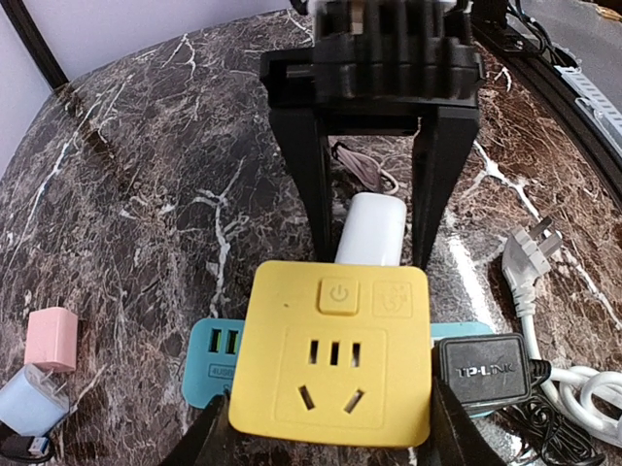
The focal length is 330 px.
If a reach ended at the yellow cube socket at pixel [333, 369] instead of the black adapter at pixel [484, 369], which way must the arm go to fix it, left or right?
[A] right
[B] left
[A]
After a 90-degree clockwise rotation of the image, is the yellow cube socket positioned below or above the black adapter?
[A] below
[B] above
[B]
